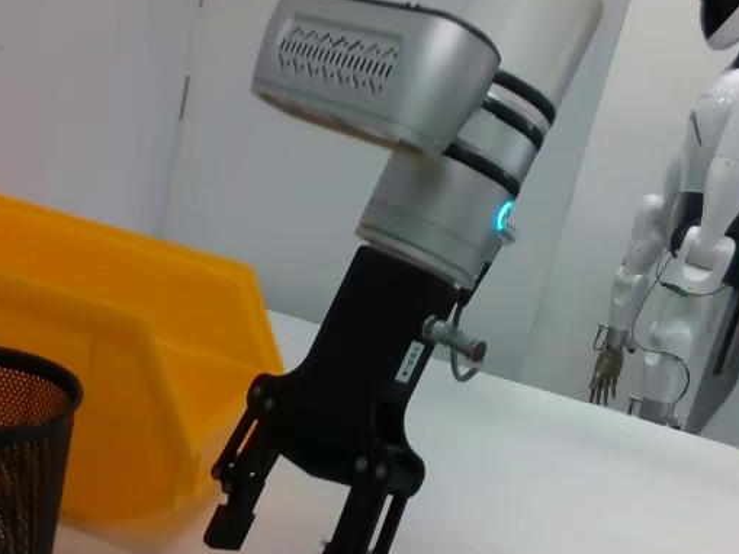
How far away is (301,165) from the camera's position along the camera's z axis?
901 millimetres

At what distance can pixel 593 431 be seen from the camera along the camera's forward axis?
0.755 meters

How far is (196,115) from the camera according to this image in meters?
0.907

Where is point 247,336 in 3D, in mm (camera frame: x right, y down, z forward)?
(-75, 37, 543)

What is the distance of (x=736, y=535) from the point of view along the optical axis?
617 mm

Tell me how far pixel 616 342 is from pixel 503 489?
73.54 inches

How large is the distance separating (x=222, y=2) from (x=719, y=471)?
0.627 metres

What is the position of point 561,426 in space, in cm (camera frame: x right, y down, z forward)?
(16.2, 12.7, 74.6)

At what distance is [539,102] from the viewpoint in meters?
0.363

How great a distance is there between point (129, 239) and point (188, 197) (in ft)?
1.258

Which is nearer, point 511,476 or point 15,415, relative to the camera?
point 15,415

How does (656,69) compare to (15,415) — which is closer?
(15,415)

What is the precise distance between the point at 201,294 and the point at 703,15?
1771 mm

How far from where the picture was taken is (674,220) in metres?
2.055

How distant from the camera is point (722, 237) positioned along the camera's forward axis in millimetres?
1799

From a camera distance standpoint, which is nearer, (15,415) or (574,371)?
(15,415)

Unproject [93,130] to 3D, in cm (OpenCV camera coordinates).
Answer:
(-22.7, -12.1, 73.7)

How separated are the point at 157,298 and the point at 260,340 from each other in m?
0.070

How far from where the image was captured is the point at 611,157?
8.613 feet

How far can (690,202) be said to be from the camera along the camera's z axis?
1.990 m

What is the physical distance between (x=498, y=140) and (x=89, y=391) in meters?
0.231

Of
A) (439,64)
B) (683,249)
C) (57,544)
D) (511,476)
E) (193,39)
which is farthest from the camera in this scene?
(683,249)

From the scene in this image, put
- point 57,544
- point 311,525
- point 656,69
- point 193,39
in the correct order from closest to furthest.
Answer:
point 57,544 < point 311,525 < point 193,39 < point 656,69
